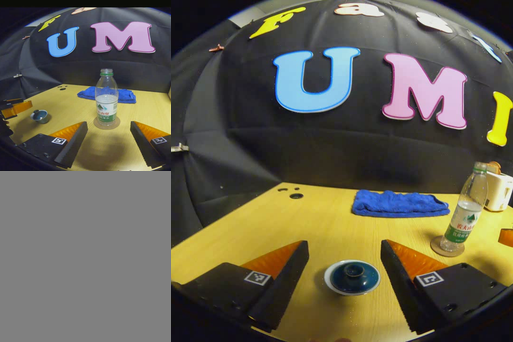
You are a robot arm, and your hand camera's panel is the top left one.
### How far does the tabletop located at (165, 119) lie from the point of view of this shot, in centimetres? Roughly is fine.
17

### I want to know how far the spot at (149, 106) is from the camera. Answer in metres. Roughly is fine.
0.29

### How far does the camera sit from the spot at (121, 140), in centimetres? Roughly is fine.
16

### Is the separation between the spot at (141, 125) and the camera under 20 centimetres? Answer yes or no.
yes

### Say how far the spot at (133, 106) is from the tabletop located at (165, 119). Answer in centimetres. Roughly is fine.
18

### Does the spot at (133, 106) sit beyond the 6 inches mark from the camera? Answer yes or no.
yes

